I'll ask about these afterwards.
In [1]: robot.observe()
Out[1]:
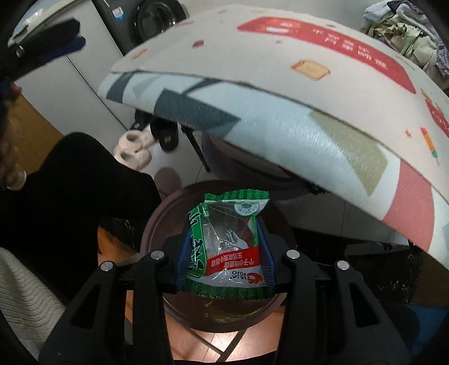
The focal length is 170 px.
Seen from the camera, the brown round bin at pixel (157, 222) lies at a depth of 29 cm.
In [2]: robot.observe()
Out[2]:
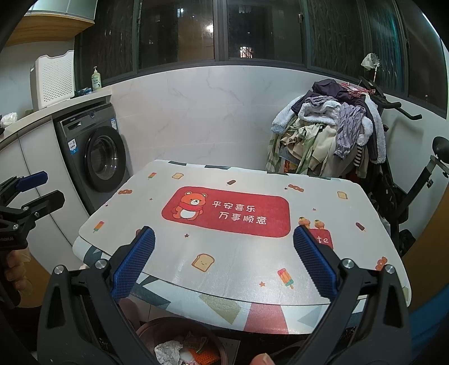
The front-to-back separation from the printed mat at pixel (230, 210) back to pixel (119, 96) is 59 cm.
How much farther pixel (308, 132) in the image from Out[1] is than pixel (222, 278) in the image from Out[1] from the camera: 3 cm.
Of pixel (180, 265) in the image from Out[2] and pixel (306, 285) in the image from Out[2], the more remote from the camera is pixel (180, 265) in the image from Out[2].
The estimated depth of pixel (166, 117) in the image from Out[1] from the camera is 18 cm.
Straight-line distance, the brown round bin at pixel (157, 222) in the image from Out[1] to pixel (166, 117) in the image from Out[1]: 19 cm.
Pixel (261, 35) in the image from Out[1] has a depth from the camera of 22 cm.
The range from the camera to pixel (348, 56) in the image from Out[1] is 17 cm.
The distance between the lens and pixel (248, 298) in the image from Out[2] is 28 cm.
